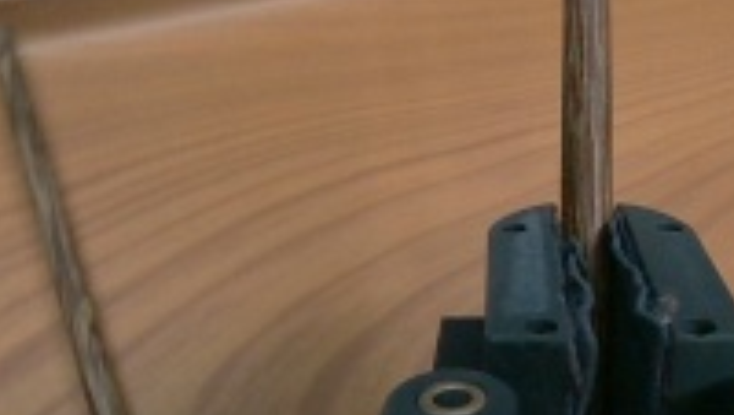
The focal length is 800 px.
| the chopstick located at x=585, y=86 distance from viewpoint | 10.5 cm |
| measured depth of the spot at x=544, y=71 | 20.6 cm |
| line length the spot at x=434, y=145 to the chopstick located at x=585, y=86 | 8.5 cm |
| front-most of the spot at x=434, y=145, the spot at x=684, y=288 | The spot at x=684, y=288 |
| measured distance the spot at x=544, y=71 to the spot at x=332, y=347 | 9.5 cm |
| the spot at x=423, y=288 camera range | 16.7 cm |
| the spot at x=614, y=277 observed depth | 9.2 cm |
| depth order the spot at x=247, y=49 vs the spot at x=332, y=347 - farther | The spot at x=247, y=49 |
